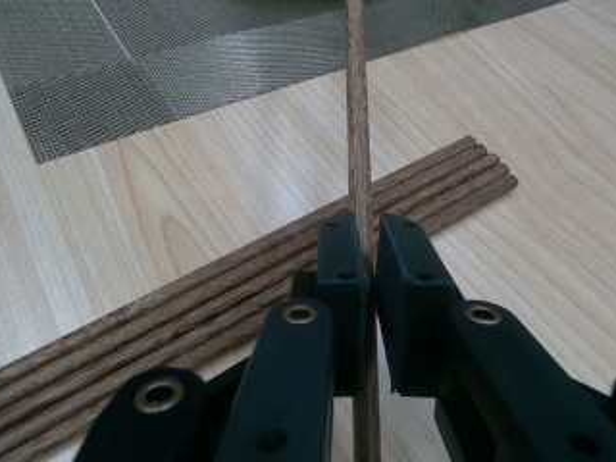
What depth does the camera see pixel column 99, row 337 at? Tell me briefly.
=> Maybe 0.133 m.
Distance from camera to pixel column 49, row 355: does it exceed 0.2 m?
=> No.
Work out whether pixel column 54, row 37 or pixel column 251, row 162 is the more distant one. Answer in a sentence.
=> I'd go with pixel column 54, row 37.
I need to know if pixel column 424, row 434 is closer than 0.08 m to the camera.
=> No.
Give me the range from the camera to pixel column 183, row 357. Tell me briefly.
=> 0.133 m or so.
